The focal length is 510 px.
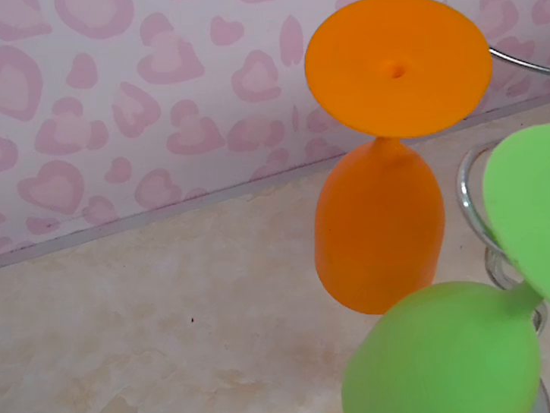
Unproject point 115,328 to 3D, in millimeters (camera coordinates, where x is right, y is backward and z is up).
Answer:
(-171, -538, -124)

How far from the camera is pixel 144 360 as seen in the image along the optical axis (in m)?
0.510

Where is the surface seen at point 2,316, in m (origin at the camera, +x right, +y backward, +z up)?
(-0.304, -0.558, -0.117)

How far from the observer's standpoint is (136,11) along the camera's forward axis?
20.50 inches

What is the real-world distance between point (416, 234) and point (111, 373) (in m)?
0.354

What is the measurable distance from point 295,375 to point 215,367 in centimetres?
8.0

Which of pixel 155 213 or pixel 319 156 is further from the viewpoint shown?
pixel 319 156

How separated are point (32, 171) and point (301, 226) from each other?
0.318 m

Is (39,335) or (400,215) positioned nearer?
(400,215)

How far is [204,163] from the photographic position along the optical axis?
0.658 metres

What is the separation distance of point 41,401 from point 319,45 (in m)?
0.437

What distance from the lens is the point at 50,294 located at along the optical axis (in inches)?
22.55

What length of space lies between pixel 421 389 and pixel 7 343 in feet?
1.549

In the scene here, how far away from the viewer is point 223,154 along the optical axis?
2.158ft

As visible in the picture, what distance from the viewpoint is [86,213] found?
25.56 inches

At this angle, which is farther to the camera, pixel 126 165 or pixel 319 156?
pixel 319 156

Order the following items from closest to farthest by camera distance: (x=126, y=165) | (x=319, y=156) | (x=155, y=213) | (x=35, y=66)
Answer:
1. (x=35, y=66)
2. (x=126, y=165)
3. (x=155, y=213)
4. (x=319, y=156)

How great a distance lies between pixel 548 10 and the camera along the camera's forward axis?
0.680m

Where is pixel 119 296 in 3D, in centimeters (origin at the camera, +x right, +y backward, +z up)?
(-17.5, -56.6, -9.6)

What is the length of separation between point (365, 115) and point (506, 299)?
0.100 metres

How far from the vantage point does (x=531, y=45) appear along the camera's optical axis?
0.708 m

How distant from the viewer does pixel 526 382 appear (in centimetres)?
22.4

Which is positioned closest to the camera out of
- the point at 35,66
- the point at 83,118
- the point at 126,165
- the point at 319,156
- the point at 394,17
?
the point at 394,17
